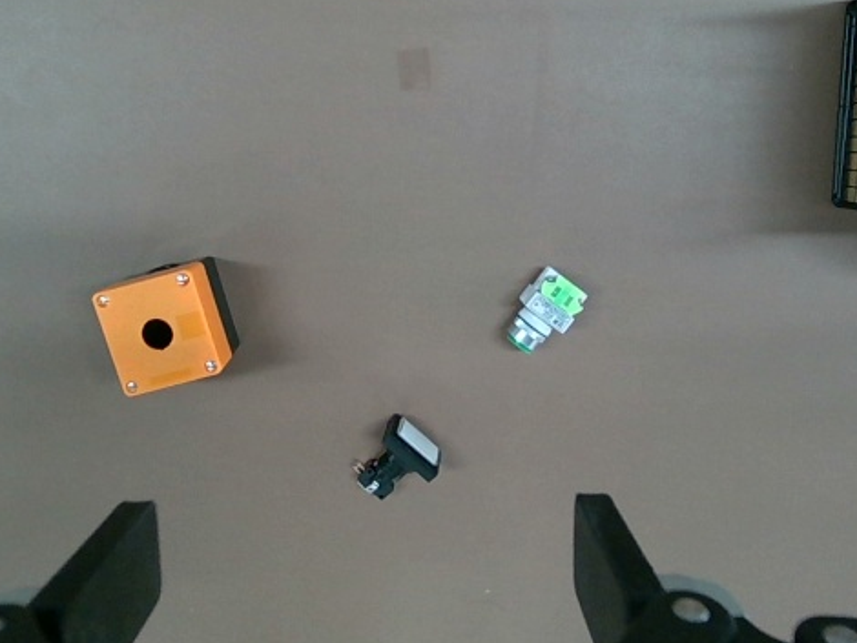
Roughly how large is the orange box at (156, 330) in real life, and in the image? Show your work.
Actual span ≈ 8.5 cm
Endpoints: (107, 346), (228, 309)
Apparent span = √((228 - 107)² + (346 - 309)²) = 127 px
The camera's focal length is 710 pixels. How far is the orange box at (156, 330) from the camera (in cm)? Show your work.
Depth = focal length · actual span / apparent span = 710 · 8.5 / 127 = 47.5 cm
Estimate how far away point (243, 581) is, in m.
0.588
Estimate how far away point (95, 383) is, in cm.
55.6
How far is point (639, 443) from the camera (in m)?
0.580
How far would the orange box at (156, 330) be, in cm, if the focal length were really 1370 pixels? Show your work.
Depth = focal length · actual span / apparent span = 1370 · 8.5 / 127 = 91.7 cm
